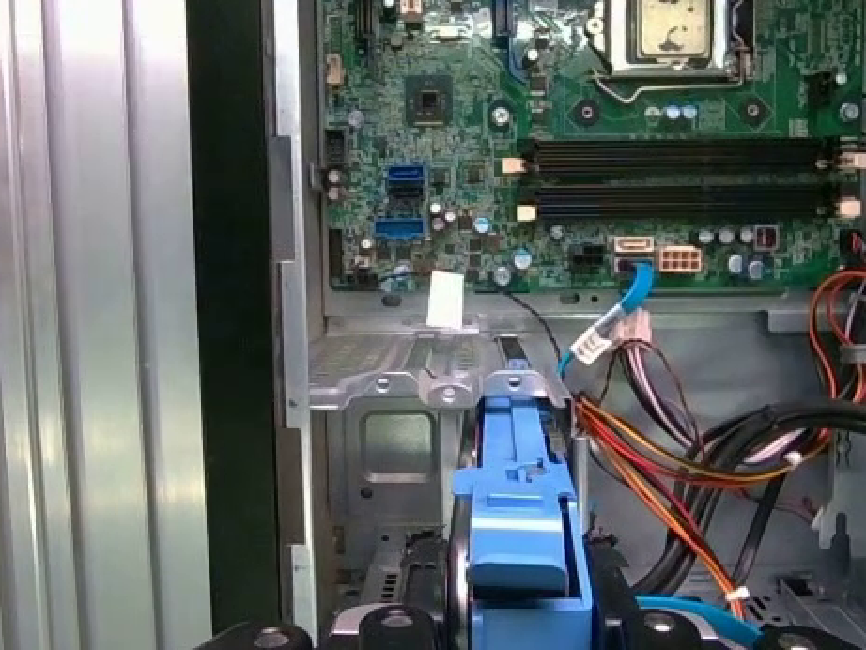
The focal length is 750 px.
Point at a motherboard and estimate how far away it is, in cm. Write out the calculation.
Location: (596, 32)
Edges: (324, 60), (865, 60)
Apparent span = 865 − 324 = 541 px
True span ≈ 24.5 cm
Distance = focal length × true span / apparent span = 750 × 24.5 / 541 = 34.0 cm
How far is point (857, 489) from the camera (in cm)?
30.5
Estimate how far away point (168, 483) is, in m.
0.37
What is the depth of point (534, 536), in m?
0.13
